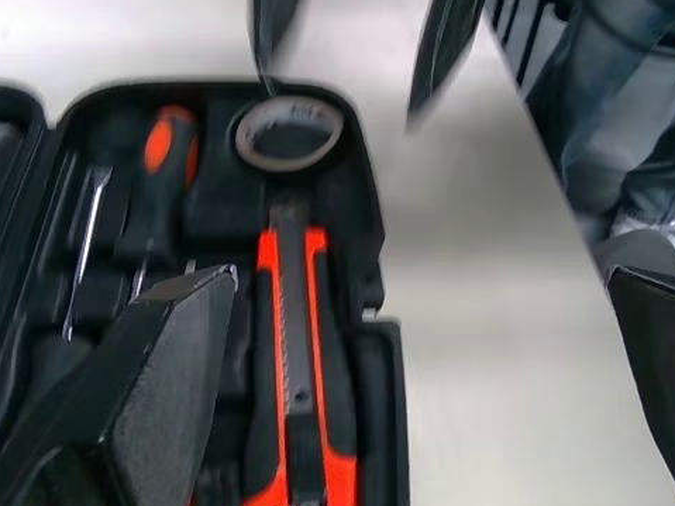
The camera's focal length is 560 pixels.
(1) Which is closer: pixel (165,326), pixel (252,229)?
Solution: pixel (165,326)
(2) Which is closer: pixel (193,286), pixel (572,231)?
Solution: pixel (193,286)
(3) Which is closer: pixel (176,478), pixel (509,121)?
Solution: pixel (176,478)
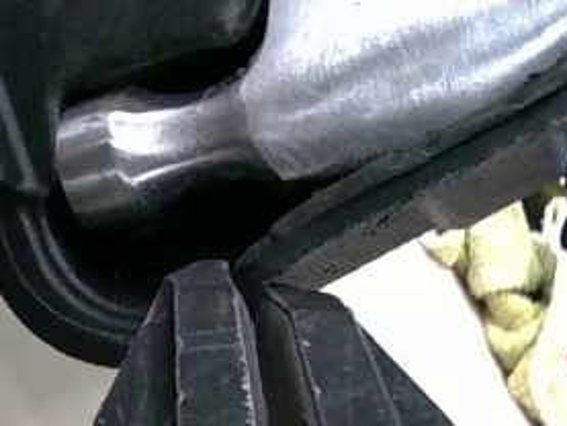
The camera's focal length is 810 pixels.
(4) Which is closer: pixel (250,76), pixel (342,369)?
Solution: pixel (342,369)
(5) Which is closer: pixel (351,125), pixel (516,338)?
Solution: pixel (351,125)
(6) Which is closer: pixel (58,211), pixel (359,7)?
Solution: pixel (359,7)
